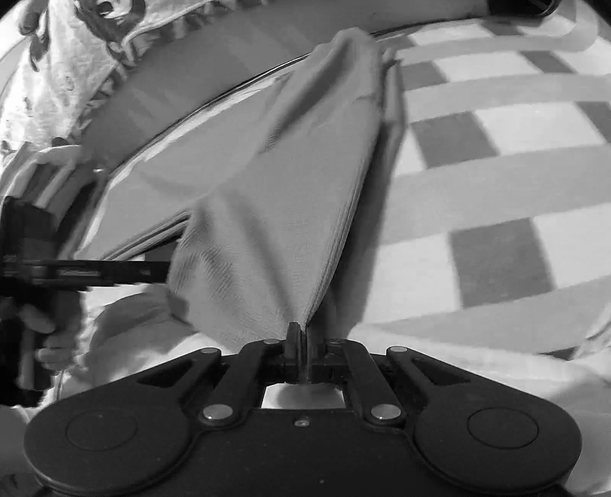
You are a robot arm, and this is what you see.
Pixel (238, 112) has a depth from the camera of 0.397 metres.
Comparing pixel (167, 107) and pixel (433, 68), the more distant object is pixel (167, 107).
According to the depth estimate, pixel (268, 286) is 0.173 metres from the camera.
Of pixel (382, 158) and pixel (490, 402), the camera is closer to pixel (490, 402).
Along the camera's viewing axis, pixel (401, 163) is 0.230 metres out.
